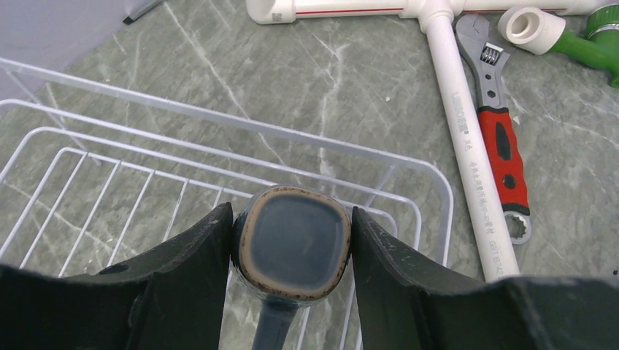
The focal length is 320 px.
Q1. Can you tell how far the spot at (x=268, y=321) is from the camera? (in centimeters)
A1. The depth is 12.7 centimeters.

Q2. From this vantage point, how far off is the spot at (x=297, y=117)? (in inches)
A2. Close to 12.2 inches.

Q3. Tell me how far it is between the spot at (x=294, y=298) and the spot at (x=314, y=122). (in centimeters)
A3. I get 21.5 centimeters.

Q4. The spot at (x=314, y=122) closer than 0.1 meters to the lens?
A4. no

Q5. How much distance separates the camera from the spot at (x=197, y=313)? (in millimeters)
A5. The camera is 91 millimeters from the spot at (x=197, y=313).

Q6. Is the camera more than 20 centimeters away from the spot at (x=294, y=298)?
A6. no

